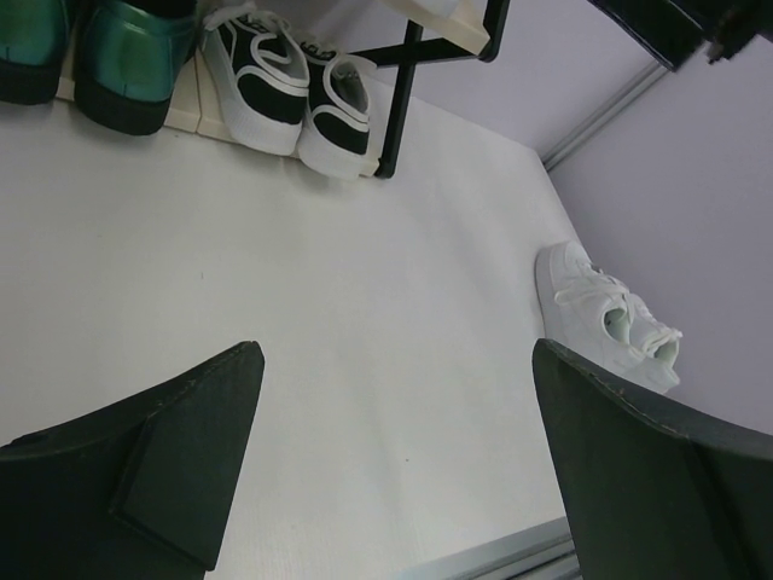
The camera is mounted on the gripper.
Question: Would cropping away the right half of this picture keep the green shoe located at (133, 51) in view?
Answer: yes

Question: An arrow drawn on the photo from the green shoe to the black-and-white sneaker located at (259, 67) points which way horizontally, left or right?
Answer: right

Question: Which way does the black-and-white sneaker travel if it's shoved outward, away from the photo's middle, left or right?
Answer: left

